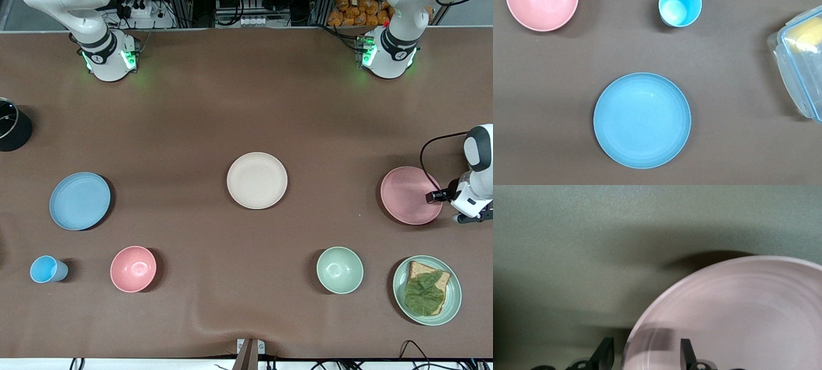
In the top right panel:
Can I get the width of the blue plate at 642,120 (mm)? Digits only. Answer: 205
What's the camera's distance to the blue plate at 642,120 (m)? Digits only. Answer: 0.649
